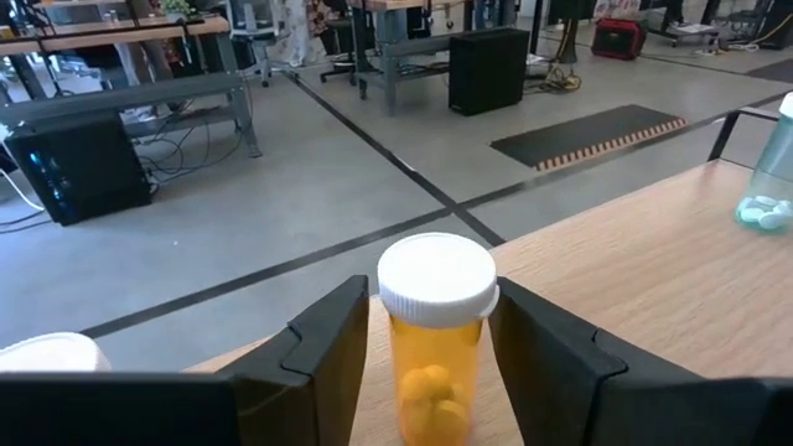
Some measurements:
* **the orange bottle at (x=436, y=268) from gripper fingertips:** 0.018 m.
